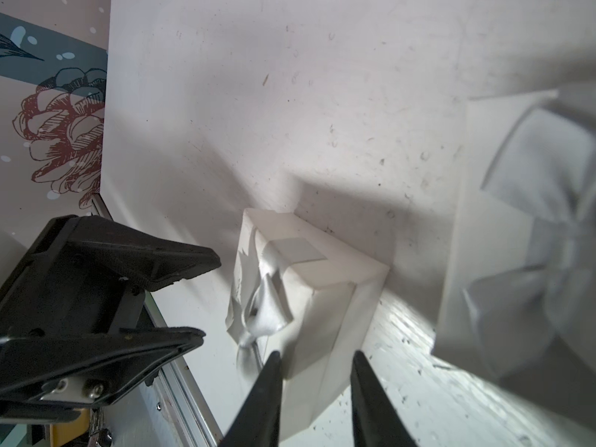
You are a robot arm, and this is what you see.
the point at column 276, row 320 camera depth:
9.6 cm
the point at column 408, row 185 distance from viewpoint:
11.2 cm
the point at column 444, row 51 depth from viewpoint:
9.8 cm
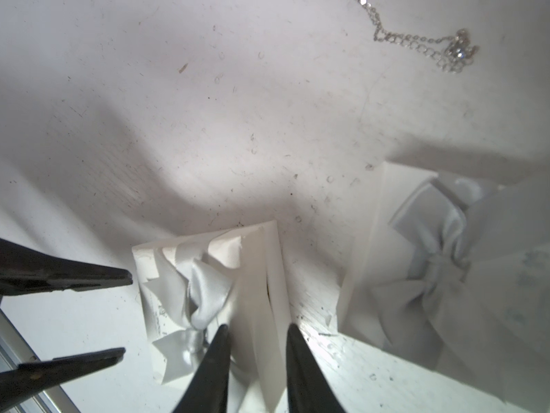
the point at column 275, row 361 camera depth:
10.9 cm
the point at column 327, row 55 distance from viewpoint:
13.6 cm
the point at column 245, row 392 depth from viewpoint:
9.3 cm
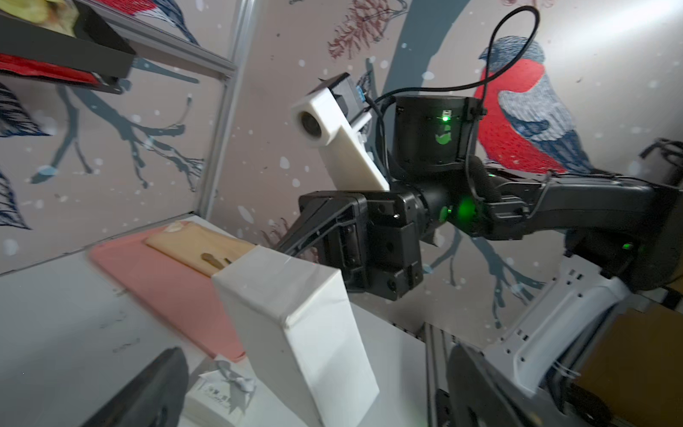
the point at column 78, row 46 camera depth:
30.0 cm
the point at column 561, row 55 distance from viewpoint:
60.9 cm
the point at column 227, row 354 depth from viewpoint:
46.8 cm
